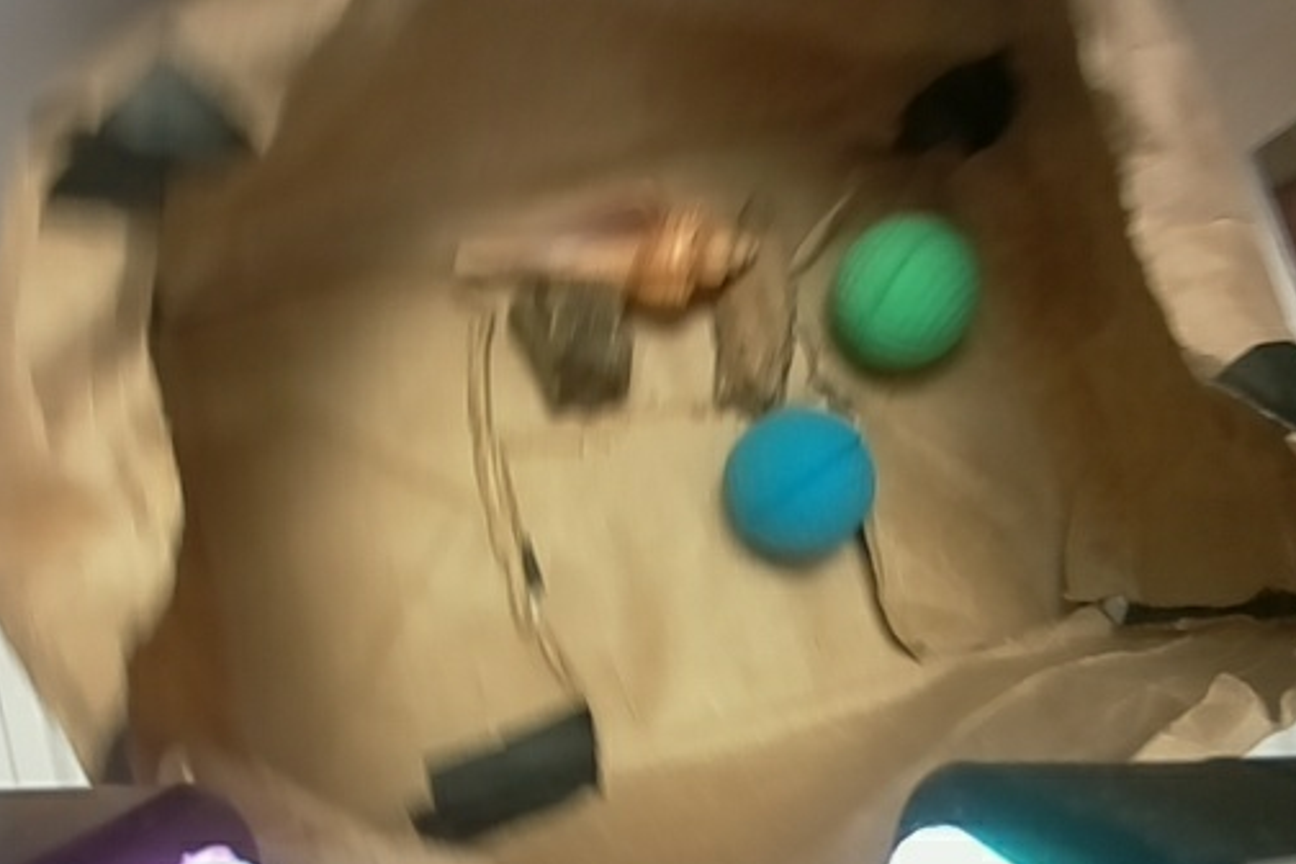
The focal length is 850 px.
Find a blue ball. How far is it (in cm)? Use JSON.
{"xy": [798, 484], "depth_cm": 21.3}
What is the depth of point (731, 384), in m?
0.242
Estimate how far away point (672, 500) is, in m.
0.244
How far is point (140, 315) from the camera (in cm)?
14.6
